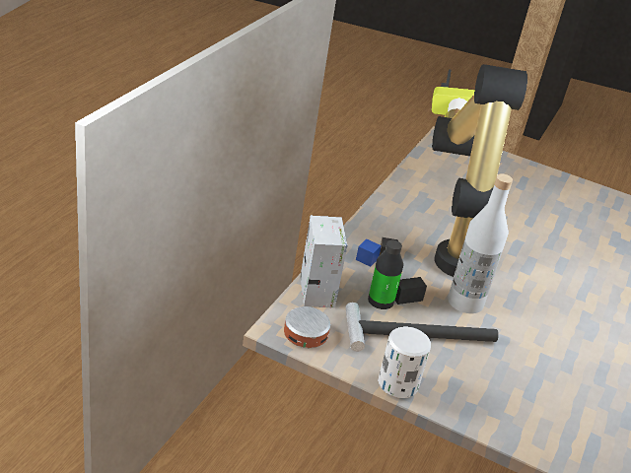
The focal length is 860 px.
the bottle at <386, 277> z-depth: 1.66 m
the can at <307, 327> z-depth: 1.58 m
the block at <410, 291> z-depth: 1.71 m
point <185, 22> z-depth: 4.84 m
point <281, 269> z-depth: 2.78 m
